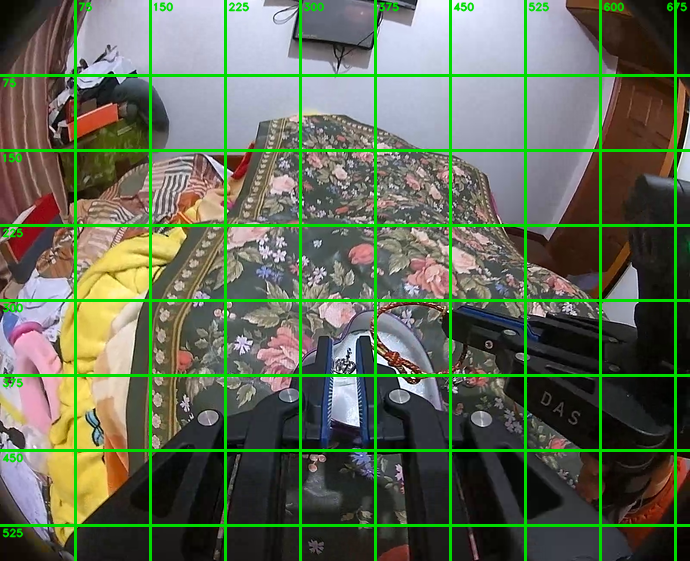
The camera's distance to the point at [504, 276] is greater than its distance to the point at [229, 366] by 121 millimeters.
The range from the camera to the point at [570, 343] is 108 millimeters.
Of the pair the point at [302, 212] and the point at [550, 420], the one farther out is the point at [302, 212].
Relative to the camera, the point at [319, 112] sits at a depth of 1173 millimeters.
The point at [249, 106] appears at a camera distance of 1089 millimeters.
